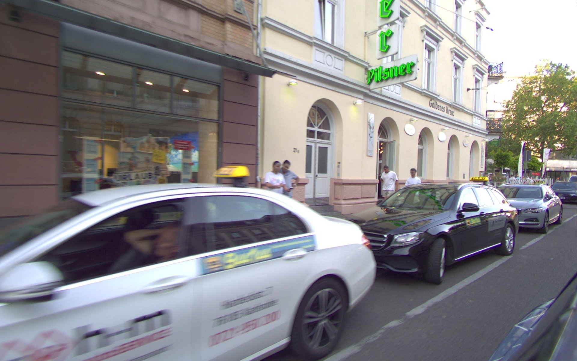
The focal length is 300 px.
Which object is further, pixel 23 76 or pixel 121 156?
pixel 121 156

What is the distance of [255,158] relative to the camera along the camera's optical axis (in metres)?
7.82

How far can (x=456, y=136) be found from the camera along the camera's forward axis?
697 inches

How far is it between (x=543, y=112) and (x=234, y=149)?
4806cm

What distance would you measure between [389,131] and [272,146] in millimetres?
7117

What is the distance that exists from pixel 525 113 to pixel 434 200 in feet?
143

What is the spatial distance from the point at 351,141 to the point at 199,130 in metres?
5.44

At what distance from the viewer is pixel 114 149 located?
18.7 feet

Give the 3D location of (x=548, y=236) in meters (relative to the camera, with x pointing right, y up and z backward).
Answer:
(7.19, -1.55, -8.13)

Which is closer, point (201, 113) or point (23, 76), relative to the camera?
point (23, 76)

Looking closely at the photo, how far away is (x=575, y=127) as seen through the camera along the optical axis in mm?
34921

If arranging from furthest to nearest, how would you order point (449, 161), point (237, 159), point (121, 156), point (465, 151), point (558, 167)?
point (558, 167) → point (465, 151) → point (449, 161) → point (237, 159) → point (121, 156)

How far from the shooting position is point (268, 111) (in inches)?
328

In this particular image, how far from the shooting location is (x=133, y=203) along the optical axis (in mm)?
1798

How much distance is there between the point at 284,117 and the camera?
342 inches

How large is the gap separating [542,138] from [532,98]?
5.15m

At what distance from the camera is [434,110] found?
14873 mm

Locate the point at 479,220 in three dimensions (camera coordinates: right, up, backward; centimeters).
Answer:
(344, -74, -526)

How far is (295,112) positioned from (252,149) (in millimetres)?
2048

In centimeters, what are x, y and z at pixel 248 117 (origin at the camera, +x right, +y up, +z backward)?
(-92, 147, -762)

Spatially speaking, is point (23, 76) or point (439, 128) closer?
point (23, 76)

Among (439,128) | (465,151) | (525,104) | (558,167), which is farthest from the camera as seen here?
(558,167)

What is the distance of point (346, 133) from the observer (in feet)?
34.6
